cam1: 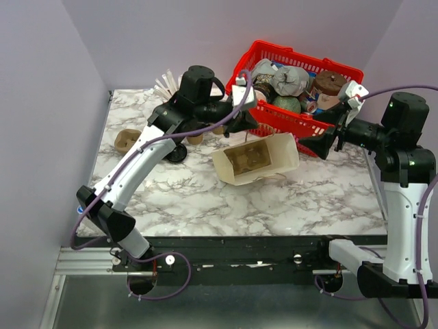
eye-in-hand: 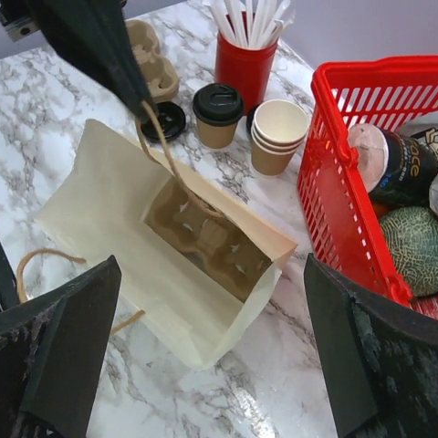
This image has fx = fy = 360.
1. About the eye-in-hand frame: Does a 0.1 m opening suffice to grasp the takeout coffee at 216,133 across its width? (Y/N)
Y
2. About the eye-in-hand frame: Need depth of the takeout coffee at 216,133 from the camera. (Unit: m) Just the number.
0.624
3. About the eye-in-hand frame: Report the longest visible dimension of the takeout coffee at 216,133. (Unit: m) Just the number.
0.111
